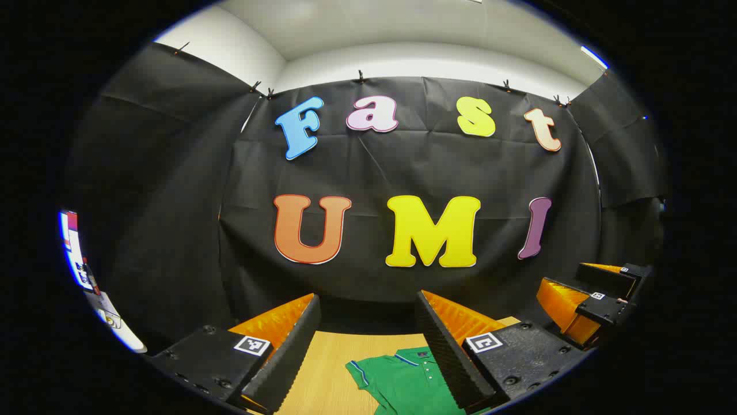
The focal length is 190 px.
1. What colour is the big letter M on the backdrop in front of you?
Yellow
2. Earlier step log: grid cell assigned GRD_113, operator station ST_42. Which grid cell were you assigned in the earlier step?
GRD_113
3. I want to know how far the black cloth wall located at (403, 173) is from the camera. Measure in mm. Roughly is fine.
about 599 millimetres
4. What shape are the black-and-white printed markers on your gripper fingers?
Square
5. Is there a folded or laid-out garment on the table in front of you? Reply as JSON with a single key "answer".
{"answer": "yes"}
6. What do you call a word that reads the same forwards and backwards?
A palindrome
